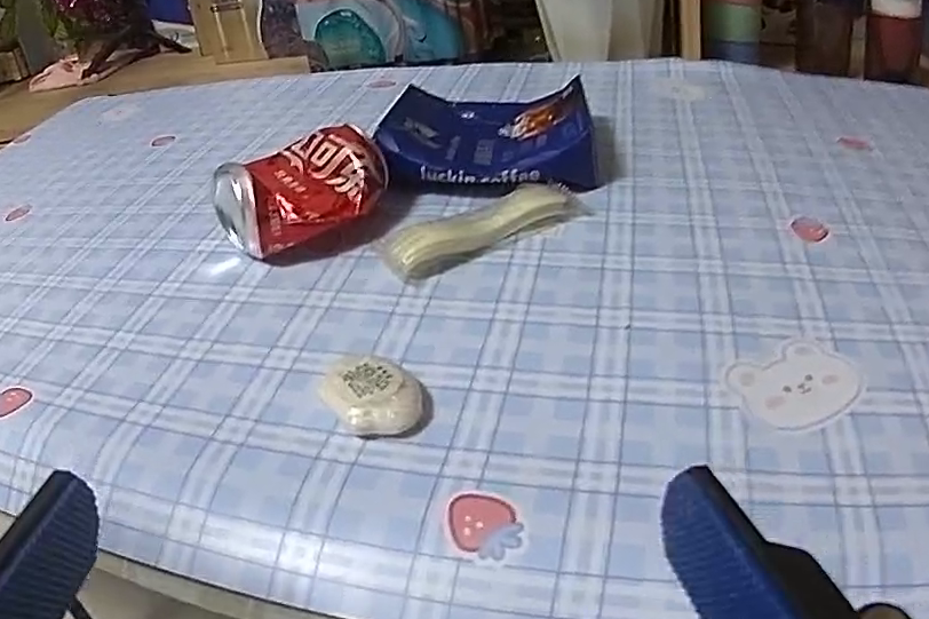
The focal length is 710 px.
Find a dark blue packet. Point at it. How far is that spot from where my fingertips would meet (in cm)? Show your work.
Where the fingertips would meet: at (389, 476), depth ≈ 12.9 cm
Dark blue packet: at (474, 144), depth ≈ 48.7 cm
Ahead = object depth - fingertip depth = 48.7 - 12.9 = 35.8 cm
Right of the fingertips ≈ 6.3 cm
Down from the fingertips ≈ -13.3 cm
Straight-line distance = sqrt(ahead^2 + right^2 + down^2) = sqrt(35.8^2 + 6.3^2 + (-13.3)^2) = 38.7 cm
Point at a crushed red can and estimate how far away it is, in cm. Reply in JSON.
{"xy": [322, 180], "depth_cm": 44.0}
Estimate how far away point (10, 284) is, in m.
0.461
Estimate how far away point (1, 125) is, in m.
1.048
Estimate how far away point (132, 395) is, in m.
0.335
